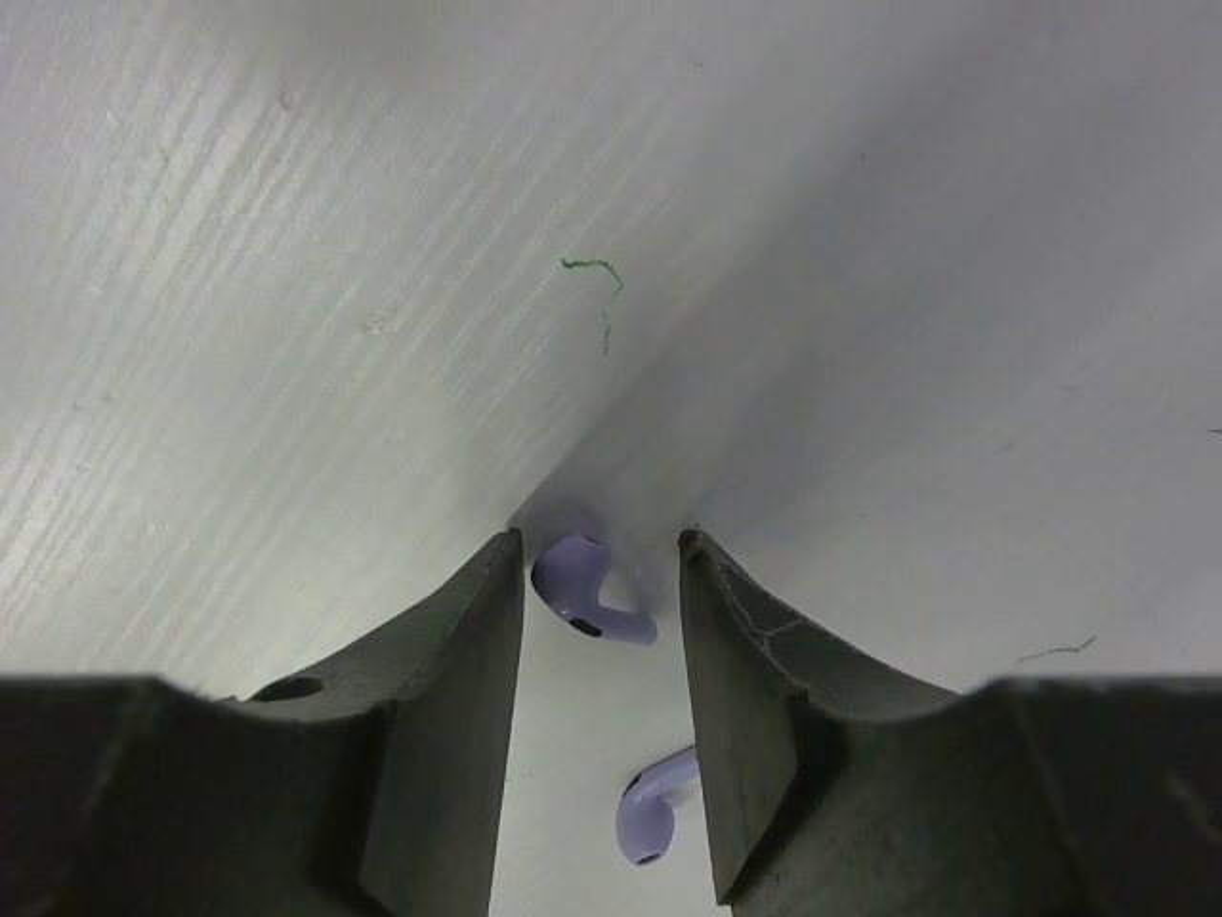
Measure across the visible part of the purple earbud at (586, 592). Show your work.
True size ≈ 2.4 cm
Endpoints: (556, 543), (615, 639)
Apparent size = √((615 - 556)² + (639 - 543)²) = 113 px
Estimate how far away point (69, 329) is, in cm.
12.7
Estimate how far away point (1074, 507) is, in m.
0.148
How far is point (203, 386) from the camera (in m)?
0.133
